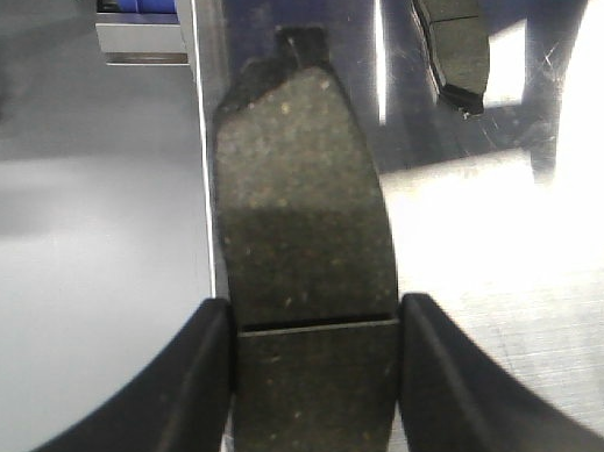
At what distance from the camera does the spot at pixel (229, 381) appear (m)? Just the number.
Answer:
0.111
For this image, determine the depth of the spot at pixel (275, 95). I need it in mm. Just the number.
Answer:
111
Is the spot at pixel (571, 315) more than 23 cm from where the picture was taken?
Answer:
yes
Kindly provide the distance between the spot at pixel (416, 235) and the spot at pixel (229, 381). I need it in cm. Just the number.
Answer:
21.6
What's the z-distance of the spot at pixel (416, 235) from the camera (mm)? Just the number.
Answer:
312
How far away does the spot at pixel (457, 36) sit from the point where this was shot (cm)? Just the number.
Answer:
33.7
